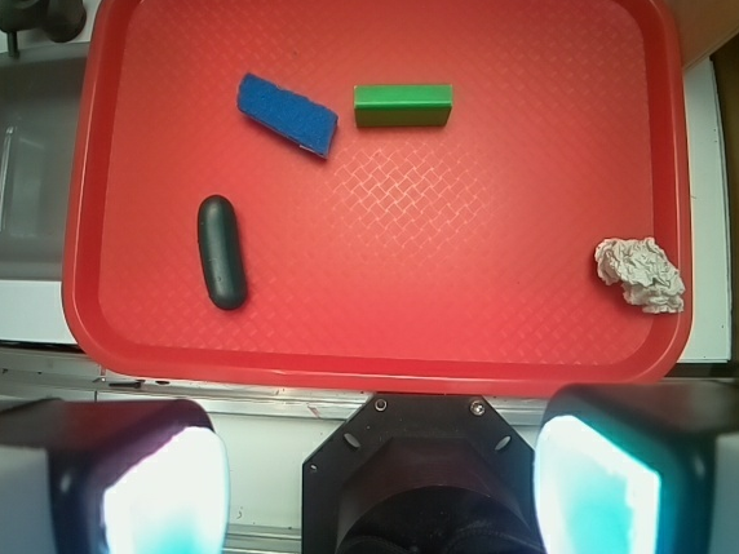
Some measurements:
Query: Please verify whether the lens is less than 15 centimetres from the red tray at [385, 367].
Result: nope
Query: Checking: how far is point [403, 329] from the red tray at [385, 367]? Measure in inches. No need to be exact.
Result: They're about 1 inch apart.
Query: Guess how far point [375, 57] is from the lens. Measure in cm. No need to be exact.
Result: Somewhere near 30 centimetres.
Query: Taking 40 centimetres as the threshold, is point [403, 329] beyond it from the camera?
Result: nope
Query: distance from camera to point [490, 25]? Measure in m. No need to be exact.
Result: I'd estimate 0.30 metres.
